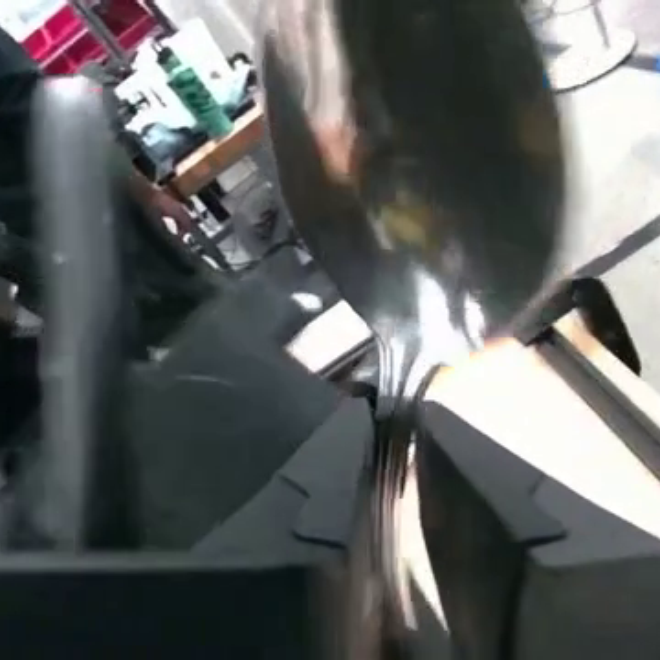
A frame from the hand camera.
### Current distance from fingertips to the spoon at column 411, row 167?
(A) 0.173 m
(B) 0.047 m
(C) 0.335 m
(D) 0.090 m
(B)

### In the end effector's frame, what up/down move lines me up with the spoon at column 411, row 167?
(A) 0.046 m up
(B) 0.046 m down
(A)

